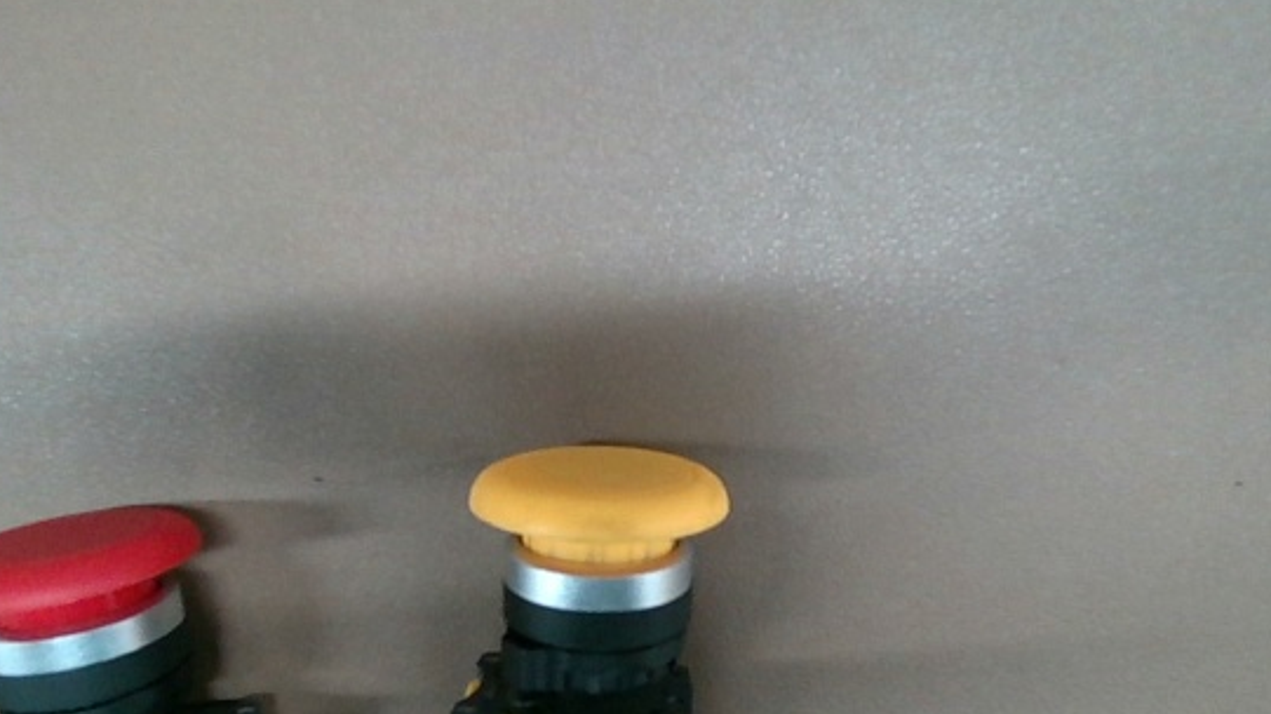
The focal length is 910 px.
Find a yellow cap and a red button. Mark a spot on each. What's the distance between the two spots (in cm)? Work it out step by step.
Yellow cap: at (597, 503), depth ≈ 13.5 cm
Red button: at (81, 571), depth ≈ 13.9 cm
Gap across the image ≈ 8.1 cm
Depth gap = 13.9 − 13.5 = 0.4 cm
Distance = √(gap across the image² + depth gap²) = √(8.1² + 0.4²) = 8.1 cm
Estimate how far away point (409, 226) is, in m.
0.153
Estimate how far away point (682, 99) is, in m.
0.147
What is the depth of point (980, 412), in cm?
15.4
